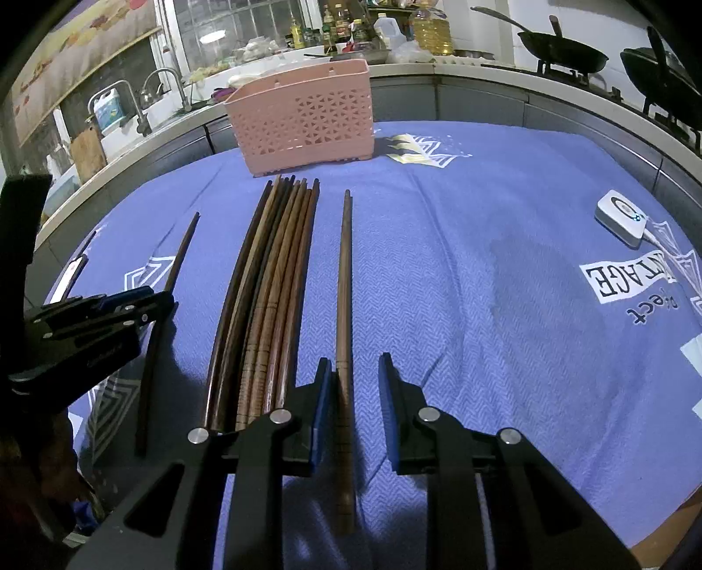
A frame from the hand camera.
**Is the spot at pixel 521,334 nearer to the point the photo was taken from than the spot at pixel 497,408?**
no

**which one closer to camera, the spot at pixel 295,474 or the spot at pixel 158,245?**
the spot at pixel 295,474

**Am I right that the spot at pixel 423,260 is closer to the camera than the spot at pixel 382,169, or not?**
yes

